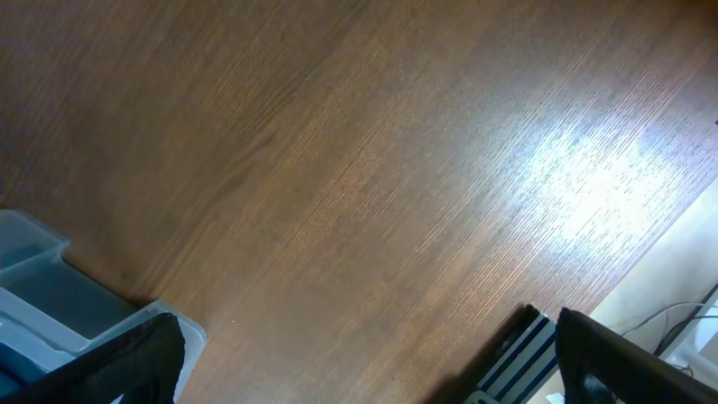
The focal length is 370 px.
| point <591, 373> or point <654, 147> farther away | Point <654, 147> |
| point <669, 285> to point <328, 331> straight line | 37.1 cm |
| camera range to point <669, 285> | 38.9 cm |
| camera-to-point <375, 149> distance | 35.8 cm |
